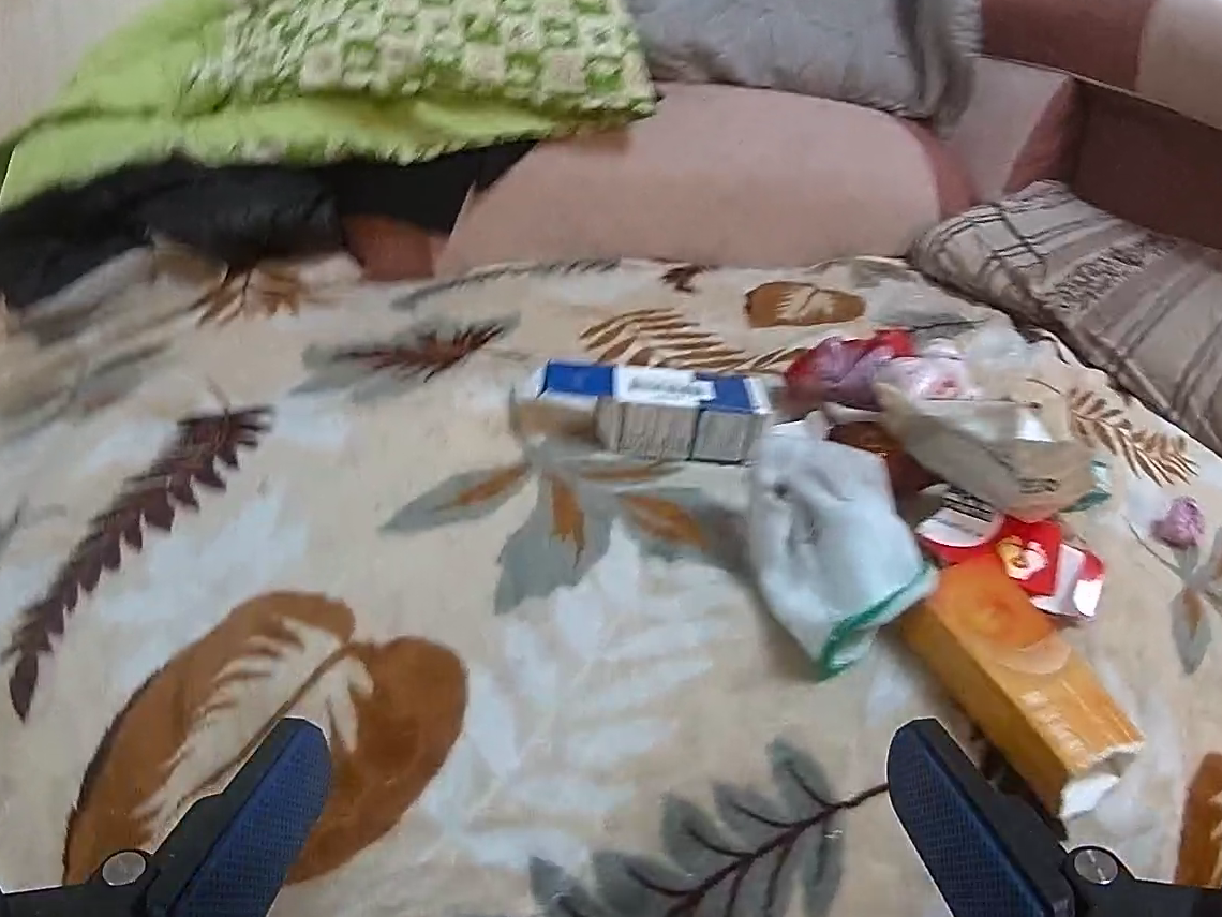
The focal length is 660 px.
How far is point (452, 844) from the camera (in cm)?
16.0
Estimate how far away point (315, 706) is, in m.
0.190
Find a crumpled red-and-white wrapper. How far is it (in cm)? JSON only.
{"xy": [1032, 565], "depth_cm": 24.6}
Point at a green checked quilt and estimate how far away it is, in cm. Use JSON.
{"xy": [421, 34], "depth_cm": 47.2}
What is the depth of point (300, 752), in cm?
9.6
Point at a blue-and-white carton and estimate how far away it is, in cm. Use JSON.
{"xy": [652, 410], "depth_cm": 31.1}
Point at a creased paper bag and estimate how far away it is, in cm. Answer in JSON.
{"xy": [989, 447], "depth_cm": 25.2}
